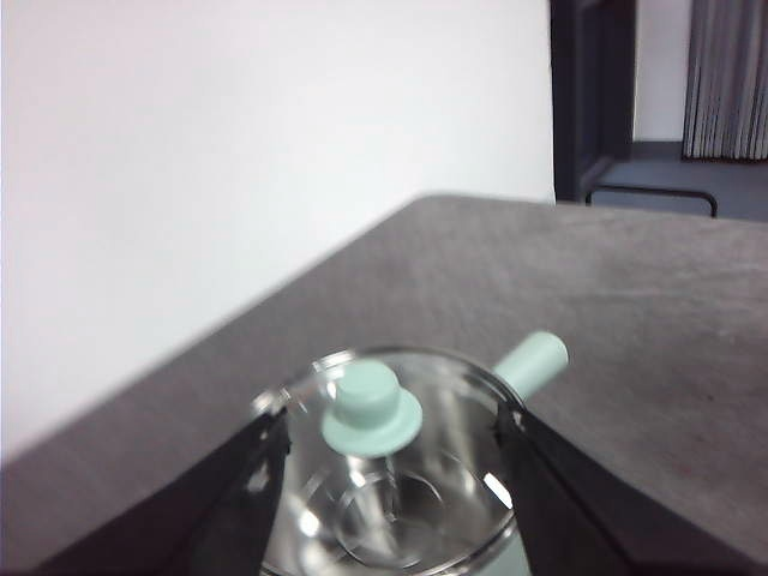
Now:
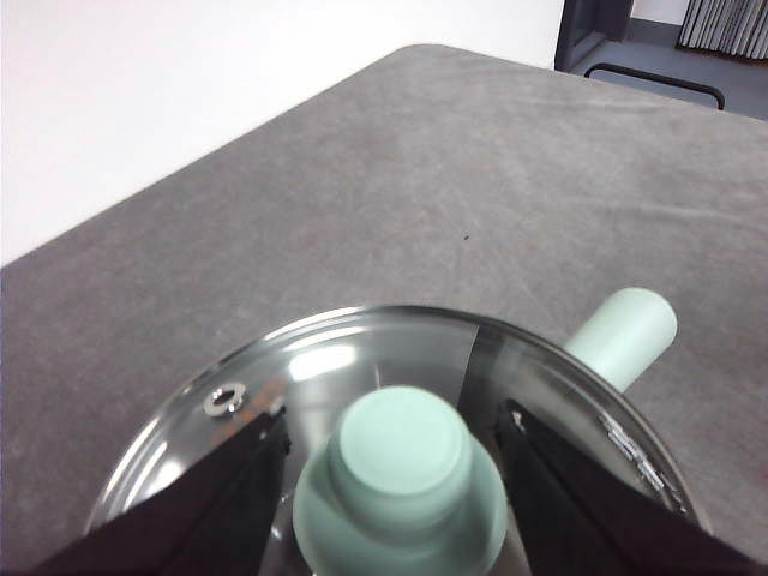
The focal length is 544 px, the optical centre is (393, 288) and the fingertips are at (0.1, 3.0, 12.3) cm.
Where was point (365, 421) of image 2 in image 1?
[350, 373]
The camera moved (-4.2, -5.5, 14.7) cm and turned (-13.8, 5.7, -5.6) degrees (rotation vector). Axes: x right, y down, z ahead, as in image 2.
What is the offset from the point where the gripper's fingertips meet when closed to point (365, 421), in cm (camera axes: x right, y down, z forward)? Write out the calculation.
In image 1: (350, 373)
Lens distortion: small
Corrected for the turn = (350, 373) rotated by (13.8, -5.7, 5.6) degrees = (294, 234)
Disparity in y = 234 - 421 = -187 px
Pixels from centre = 234 - 288 = -54 px
Depth = (focal length * move down - pixels from centre * move ahead) / disparity = (544 * (-5.5) - (-54) * 14.7) / (-187) = (-2992 - (-793.8)) / (-187) = -2198.2 / (-187) = 11.8 cm
Right of the camera = (x - centre x) * depth / focal length = (365 - 393) * 11.8 / 544 = -0.6 cm
Down from the camera = (y - centre y) * depth / focal length = (421 - 288) * 11.8 / 544 = 2.9 cm
Offset = (right, down, depth) - fingertips = (-0.6, 2.9, 11.8) - (0.1, 3.0, 12.3) = (-0.7, -0.1, -0.5) cm
Would closing now pinch that exact spot? yes
